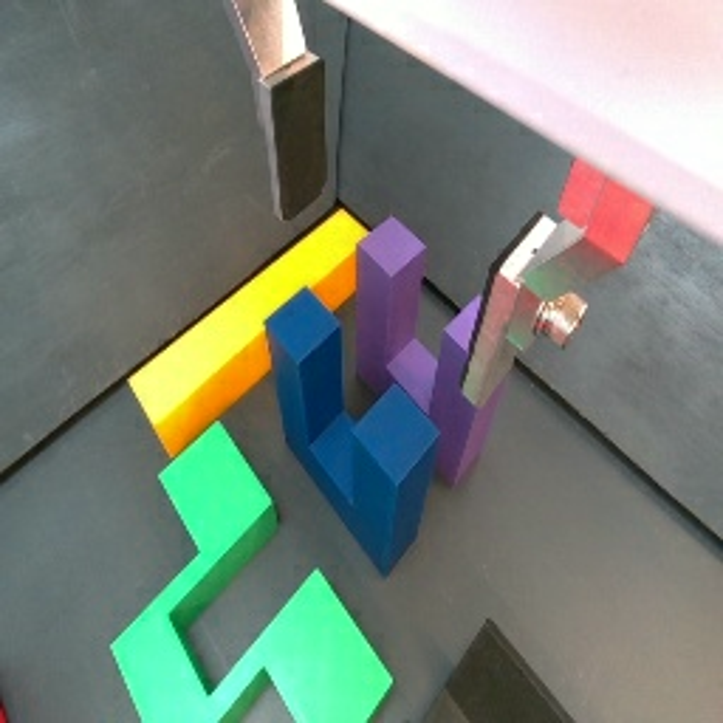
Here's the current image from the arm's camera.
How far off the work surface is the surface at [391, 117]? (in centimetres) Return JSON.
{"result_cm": 6.3}
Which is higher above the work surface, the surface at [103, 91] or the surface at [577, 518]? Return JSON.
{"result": "surface at [103, 91]"}
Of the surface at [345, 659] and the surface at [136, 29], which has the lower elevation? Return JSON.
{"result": "surface at [345, 659]"}
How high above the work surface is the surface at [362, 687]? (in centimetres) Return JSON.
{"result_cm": 3.0}
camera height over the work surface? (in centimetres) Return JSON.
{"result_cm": 28.1}
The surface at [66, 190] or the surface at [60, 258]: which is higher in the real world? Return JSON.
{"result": "surface at [66, 190]"}
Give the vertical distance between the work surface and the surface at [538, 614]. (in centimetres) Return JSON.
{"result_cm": 0.0}
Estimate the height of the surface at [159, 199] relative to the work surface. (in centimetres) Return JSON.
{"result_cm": 6.4}
